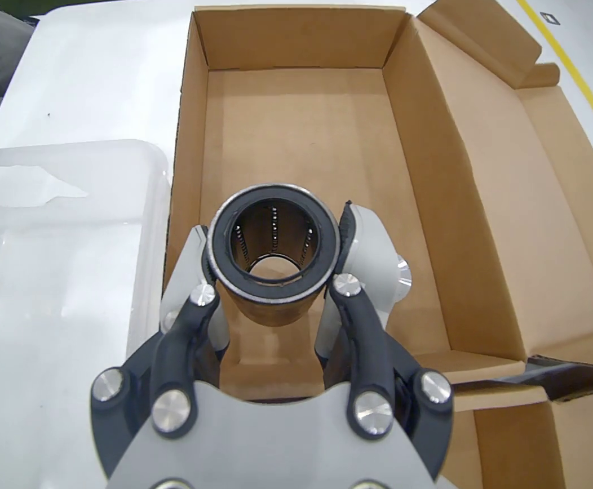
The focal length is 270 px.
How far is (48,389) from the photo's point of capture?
0.195 meters

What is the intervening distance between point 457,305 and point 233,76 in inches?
12.55

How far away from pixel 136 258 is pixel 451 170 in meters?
0.275

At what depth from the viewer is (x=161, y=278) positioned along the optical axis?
0.478 ft

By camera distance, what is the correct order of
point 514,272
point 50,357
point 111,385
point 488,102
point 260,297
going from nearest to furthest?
point 111,385 < point 260,297 < point 514,272 < point 50,357 < point 488,102

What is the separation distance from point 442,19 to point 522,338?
0.300m

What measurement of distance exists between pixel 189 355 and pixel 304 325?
156 mm

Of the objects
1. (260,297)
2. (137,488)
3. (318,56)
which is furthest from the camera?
(318,56)

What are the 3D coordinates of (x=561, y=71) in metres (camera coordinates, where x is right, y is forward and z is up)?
(1.430, 1.288, 0.921)

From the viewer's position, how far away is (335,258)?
103mm

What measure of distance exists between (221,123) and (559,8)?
8.814 ft

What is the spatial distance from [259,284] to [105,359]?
0.188m

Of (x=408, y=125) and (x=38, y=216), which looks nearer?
(x=38, y=216)

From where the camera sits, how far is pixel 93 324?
0.211 m

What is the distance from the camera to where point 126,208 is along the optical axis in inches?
8.49

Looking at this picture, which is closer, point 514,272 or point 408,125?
point 514,272

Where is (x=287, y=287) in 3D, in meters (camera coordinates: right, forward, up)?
(-0.004, 0.099, -0.016)

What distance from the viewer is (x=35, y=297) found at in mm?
212

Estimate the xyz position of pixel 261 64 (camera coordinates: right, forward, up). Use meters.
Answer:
(-0.040, 0.286, 0.204)

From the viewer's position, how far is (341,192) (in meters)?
0.256

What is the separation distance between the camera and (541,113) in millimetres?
325

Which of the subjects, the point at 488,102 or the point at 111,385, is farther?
the point at 488,102

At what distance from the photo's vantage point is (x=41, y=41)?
292 millimetres
